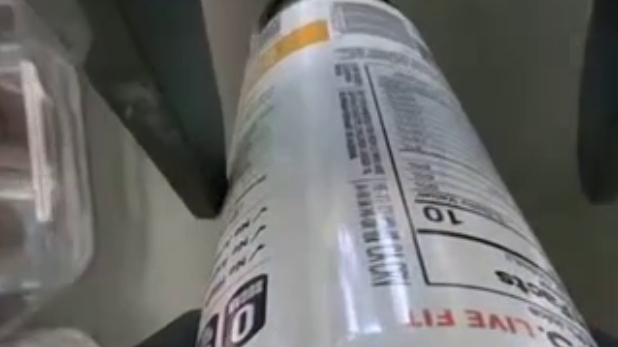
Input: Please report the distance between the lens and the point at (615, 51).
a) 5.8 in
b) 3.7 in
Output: b) 3.7 in
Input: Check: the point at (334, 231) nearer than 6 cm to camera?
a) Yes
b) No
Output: b) No
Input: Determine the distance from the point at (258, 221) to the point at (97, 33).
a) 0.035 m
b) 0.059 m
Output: a) 0.035 m
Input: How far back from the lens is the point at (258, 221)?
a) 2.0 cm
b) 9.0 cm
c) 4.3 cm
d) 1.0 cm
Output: b) 9.0 cm
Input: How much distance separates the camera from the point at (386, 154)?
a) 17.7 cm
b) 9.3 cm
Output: b) 9.3 cm
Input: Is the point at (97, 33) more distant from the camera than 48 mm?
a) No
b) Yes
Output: b) Yes
